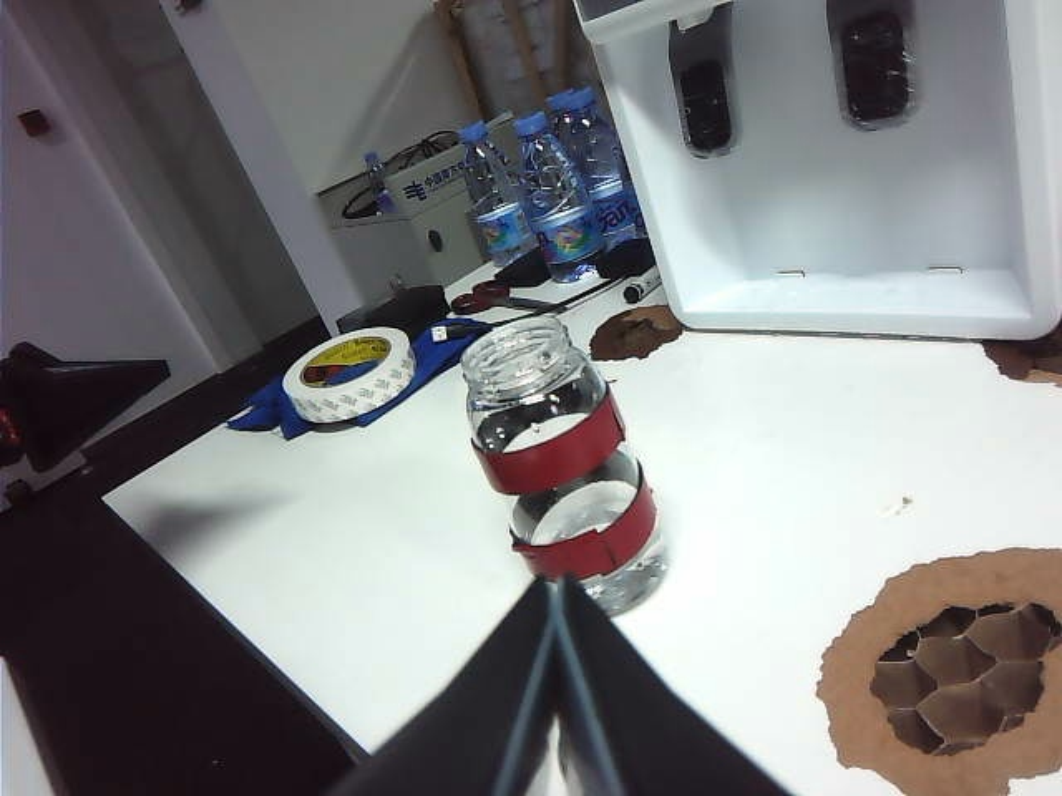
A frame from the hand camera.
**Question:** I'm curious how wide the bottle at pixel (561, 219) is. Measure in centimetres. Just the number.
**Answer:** 5.7

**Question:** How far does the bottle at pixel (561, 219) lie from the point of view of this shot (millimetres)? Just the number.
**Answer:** 738

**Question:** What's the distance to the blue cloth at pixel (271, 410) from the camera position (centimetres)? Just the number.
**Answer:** 74.7

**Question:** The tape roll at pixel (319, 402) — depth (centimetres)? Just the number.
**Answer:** 63.2

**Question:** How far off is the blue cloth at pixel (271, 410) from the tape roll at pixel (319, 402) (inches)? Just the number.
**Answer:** 5.6

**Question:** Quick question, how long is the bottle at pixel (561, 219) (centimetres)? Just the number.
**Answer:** 16.2

